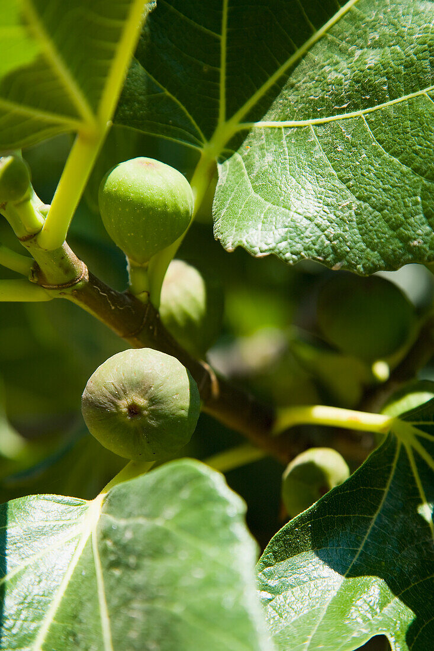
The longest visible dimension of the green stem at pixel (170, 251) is 55 mm.
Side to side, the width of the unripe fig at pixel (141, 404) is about 34 mm.
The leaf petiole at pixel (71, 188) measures 7 mm across.
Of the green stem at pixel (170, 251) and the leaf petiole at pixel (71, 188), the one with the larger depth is the green stem.
